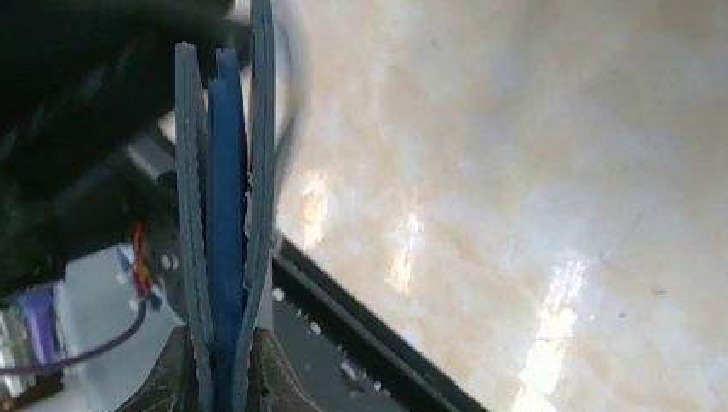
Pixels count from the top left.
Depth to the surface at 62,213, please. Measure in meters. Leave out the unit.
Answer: 0.501
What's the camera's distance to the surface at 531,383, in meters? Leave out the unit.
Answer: 0.274
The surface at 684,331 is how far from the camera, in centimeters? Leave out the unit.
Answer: 21.7
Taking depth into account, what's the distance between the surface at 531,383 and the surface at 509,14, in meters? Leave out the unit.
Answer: 0.130
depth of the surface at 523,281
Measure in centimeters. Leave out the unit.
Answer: 25.9
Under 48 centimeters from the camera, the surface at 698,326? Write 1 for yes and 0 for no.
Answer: 1
